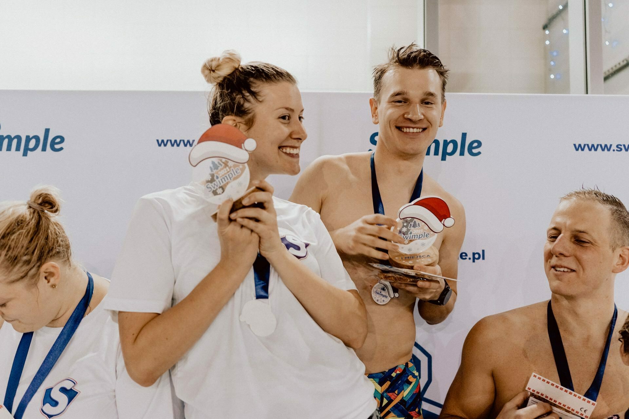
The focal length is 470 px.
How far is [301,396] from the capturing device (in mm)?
1376

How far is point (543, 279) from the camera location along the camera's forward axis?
2551 millimetres

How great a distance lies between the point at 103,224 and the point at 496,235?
2106 millimetres

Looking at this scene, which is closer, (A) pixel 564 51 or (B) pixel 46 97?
(B) pixel 46 97

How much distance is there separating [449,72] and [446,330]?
276cm

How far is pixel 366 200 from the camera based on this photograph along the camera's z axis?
7.24 ft

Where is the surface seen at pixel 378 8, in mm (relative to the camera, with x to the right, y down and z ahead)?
(601, -1879, 4371)

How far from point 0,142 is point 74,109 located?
0.41m

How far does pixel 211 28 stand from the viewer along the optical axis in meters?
4.36

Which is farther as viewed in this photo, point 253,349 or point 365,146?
point 365,146

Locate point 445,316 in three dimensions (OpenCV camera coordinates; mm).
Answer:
(647, 530, 2314)

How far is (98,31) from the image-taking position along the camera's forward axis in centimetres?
433

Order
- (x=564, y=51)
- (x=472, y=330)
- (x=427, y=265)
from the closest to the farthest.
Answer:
1. (x=427, y=265)
2. (x=472, y=330)
3. (x=564, y=51)

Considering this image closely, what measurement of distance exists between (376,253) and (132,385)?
968 millimetres

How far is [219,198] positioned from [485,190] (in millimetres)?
1750

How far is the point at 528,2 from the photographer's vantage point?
450cm

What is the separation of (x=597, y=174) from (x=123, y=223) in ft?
8.49

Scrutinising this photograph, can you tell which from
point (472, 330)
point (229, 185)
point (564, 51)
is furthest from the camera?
point (564, 51)

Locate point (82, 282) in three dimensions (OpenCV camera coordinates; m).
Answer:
(-0.89, 0.28, 1.79)

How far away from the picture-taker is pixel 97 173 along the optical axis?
2.46 m

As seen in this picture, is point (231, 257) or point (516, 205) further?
point (516, 205)

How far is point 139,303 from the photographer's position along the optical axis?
4.30ft

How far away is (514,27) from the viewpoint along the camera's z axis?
14.7ft
